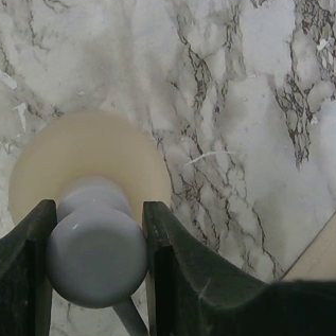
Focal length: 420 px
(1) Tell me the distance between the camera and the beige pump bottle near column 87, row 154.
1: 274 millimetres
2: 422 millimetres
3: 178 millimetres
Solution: 3: 178 millimetres
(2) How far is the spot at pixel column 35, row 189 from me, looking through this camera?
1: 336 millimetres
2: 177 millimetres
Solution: 2: 177 millimetres
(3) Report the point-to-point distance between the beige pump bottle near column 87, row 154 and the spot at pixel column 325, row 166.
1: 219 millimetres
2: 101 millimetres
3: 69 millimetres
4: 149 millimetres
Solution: 1: 219 millimetres
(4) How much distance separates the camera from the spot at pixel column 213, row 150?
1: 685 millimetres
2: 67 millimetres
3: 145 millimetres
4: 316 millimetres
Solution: 4: 316 millimetres
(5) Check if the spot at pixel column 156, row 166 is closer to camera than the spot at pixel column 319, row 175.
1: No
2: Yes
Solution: 2: Yes
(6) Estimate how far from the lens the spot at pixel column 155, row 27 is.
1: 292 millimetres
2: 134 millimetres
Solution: 1: 292 millimetres
